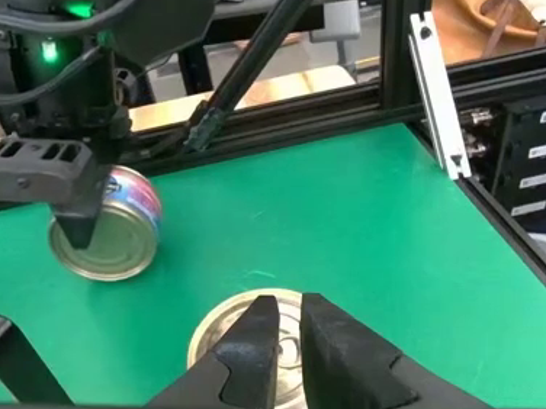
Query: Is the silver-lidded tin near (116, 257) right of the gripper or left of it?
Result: left
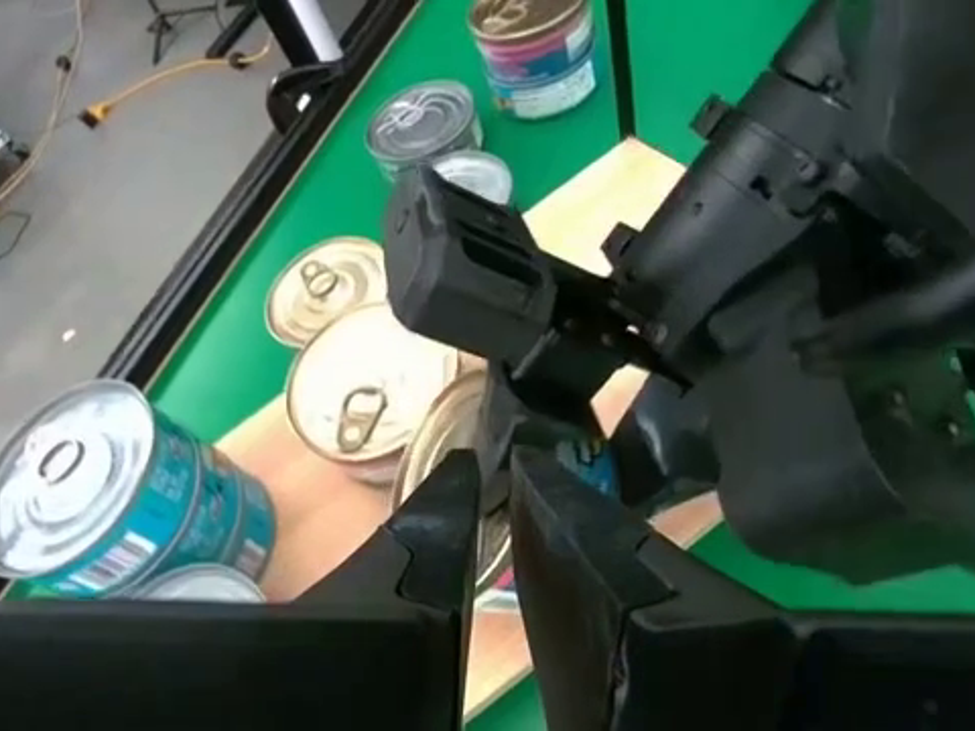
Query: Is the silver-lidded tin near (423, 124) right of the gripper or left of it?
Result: left
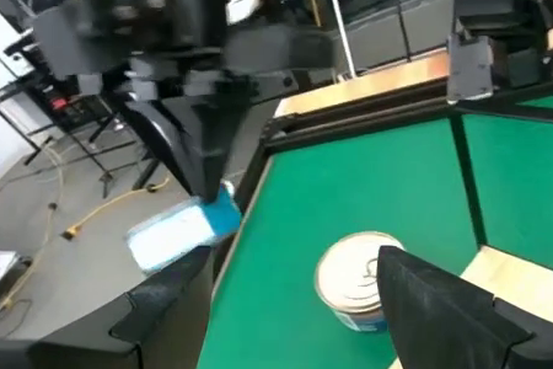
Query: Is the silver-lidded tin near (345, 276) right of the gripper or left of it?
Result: right
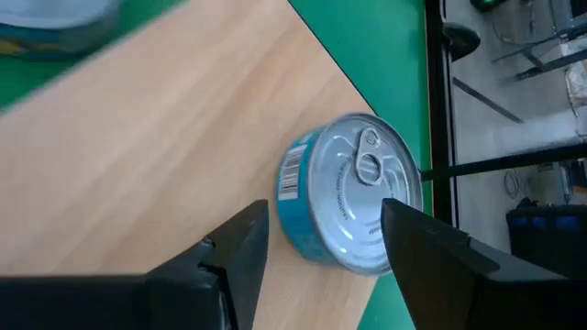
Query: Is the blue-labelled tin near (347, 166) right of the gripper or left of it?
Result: right
